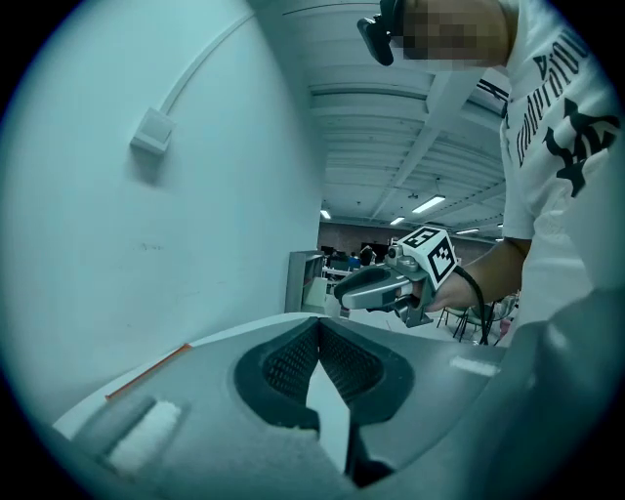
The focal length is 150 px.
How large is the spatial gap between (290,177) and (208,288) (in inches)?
36.39

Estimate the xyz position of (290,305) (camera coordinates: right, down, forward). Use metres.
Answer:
(-0.202, 0.491, 1.216)

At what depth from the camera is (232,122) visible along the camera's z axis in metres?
0.435

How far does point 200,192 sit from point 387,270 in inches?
22.25

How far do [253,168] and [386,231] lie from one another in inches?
215.59

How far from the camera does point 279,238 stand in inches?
39.87

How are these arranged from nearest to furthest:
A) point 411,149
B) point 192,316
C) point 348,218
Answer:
point 192,316 → point 411,149 → point 348,218

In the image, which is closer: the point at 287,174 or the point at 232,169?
the point at 232,169

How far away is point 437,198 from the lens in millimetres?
2238

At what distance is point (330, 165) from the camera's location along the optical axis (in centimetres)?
264.5

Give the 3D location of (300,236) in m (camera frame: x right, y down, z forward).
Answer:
(-0.135, -0.113, 1.439)

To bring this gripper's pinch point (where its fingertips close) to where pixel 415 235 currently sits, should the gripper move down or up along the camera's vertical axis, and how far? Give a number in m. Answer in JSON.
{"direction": "up", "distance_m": 0.075}

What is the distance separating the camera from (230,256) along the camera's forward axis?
579mm

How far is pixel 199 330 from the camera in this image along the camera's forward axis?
1.377 ft

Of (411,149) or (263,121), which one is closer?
(263,121)

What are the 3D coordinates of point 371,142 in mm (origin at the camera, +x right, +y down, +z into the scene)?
(828, -1532, 1780)

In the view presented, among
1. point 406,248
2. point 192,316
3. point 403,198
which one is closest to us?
point 406,248

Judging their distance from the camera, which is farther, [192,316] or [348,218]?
[348,218]

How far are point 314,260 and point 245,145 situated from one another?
4.125ft

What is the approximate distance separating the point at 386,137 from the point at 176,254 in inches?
95.37

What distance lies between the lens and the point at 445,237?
17.6cm

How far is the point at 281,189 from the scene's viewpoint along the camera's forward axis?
37.12 inches

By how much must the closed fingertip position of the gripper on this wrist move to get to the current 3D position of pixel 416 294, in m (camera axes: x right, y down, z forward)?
(0.150, 0.018, 0.086)

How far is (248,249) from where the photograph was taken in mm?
694

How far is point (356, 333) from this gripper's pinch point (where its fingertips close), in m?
0.033

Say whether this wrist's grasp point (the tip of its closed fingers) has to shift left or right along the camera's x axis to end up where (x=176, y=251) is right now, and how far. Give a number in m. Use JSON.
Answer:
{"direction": "left", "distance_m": 0.413}

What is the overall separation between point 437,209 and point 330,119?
4.310 metres
